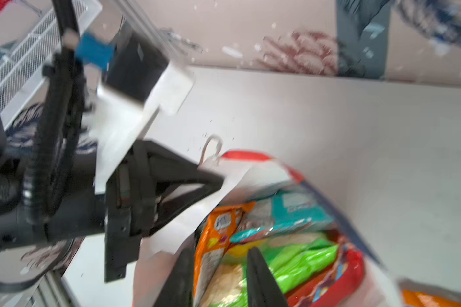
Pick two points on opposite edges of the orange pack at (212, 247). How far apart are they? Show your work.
Actual size ≈ 3.6 cm
Edges: (199, 240), (223, 254)
Apparent size = √((223 - 199)² + (254 - 240)²) = 28 px
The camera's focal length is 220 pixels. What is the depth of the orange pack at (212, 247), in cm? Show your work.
Depth = focal length · actual size / apparent size = 220 · 3.6 / 28 = 28.3 cm
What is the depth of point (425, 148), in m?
0.365
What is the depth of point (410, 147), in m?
0.375
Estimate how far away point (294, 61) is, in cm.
55.0
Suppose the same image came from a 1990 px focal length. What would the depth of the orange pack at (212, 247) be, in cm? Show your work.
Depth = focal length · actual size / apparent size = 1990 · 3.6 / 28 = 255.9 cm
